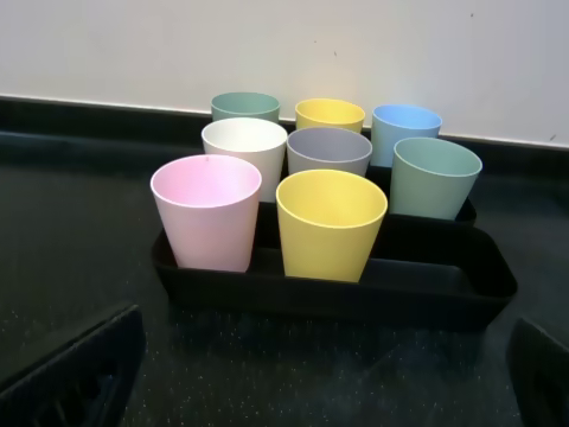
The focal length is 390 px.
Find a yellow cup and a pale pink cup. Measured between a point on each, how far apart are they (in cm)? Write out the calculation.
Yellow cup: at (331, 202), depth ~ 29.4 cm
Pale pink cup: at (204, 185), depth ~ 29.7 cm
Difference in the image plane ~ 9.9 cm
Depth difference = 29.7 - 29.4 = 0.3 cm
Straight-line distance = sqrt(difference in the image plane**2 + depth difference**2) = sqrt(9.9**2 + 0.3**2) = 9.9 cm
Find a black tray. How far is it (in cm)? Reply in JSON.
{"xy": [417, 272], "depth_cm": 33.7}
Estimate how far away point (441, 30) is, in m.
0.426
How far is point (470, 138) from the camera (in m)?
0.485
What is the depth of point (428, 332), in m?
0.281
